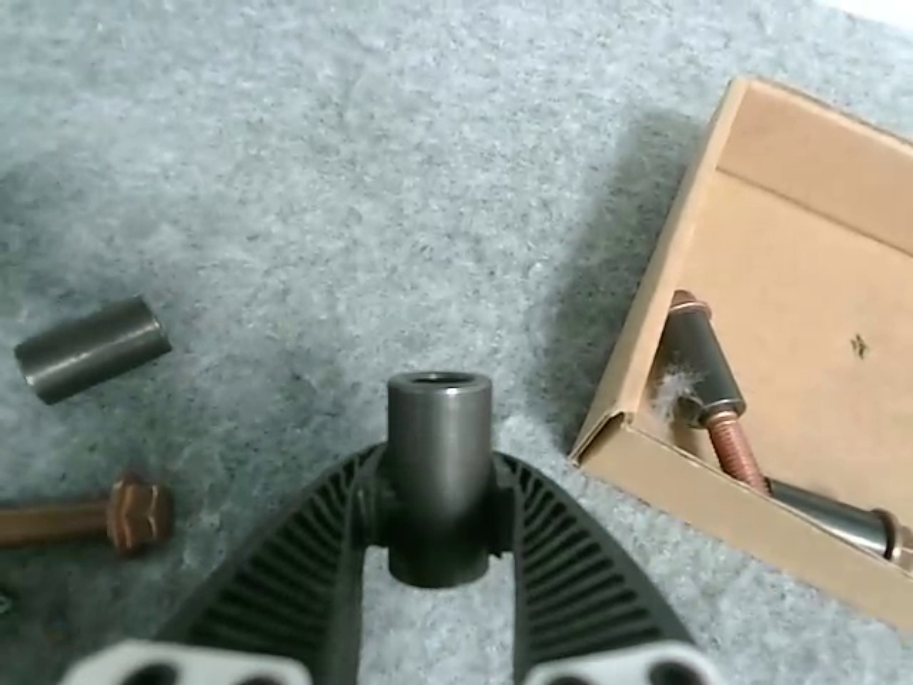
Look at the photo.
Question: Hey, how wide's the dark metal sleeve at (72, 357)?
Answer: Around 1.7 cm across.

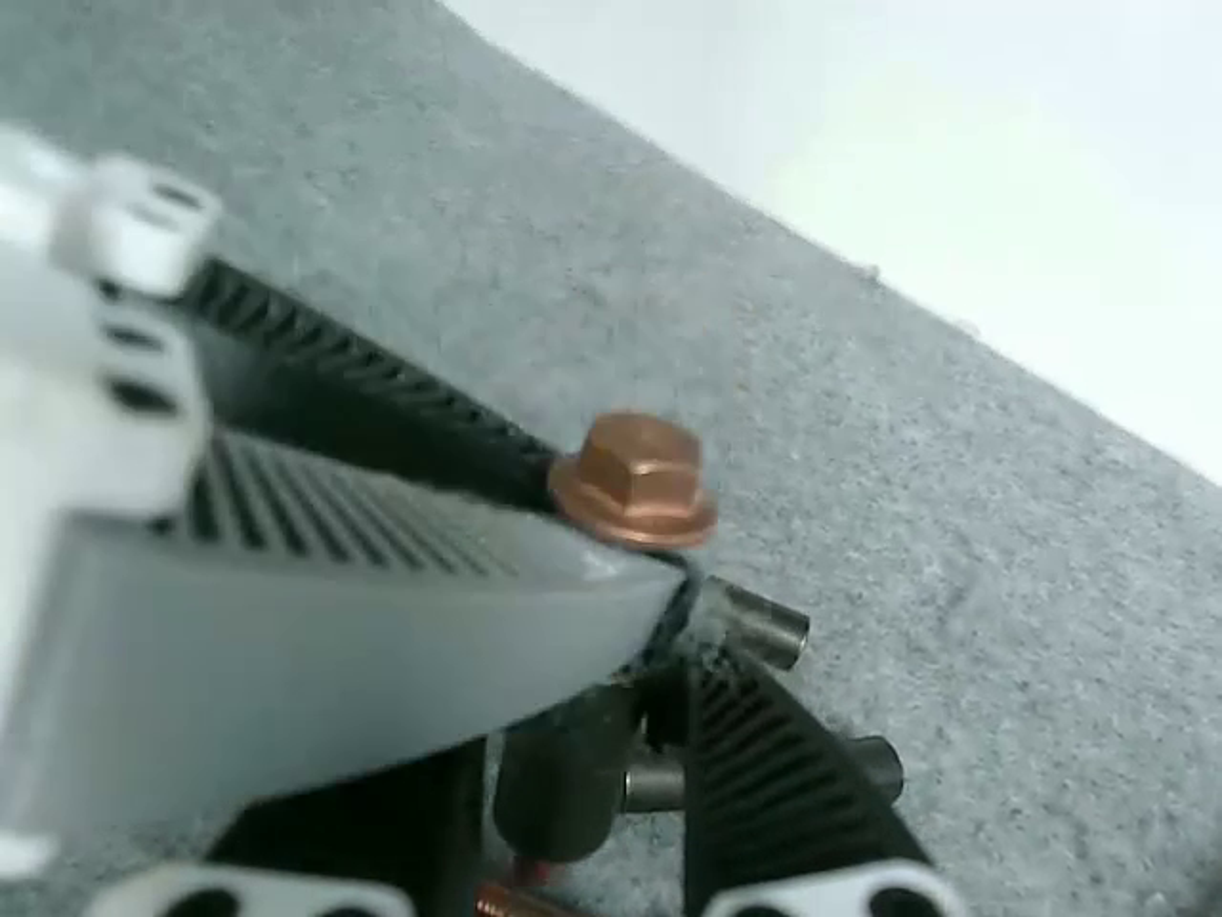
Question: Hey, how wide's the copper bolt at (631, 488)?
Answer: Around 2.1 cm across.

